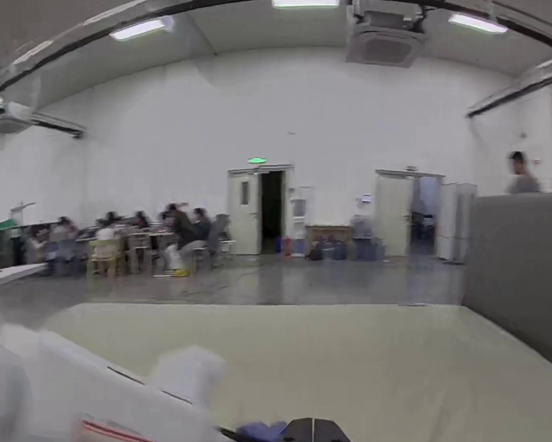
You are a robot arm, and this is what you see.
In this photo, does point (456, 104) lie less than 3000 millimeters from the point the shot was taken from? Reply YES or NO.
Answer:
NO.
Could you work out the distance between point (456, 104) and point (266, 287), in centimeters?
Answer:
687.8 centimeters.
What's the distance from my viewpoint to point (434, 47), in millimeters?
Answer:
6375 millimeters.
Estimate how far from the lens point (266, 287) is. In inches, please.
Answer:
164.8 inches.
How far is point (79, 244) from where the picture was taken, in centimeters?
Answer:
548.8 centimeters.
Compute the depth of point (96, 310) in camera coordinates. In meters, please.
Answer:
1.287 meters.
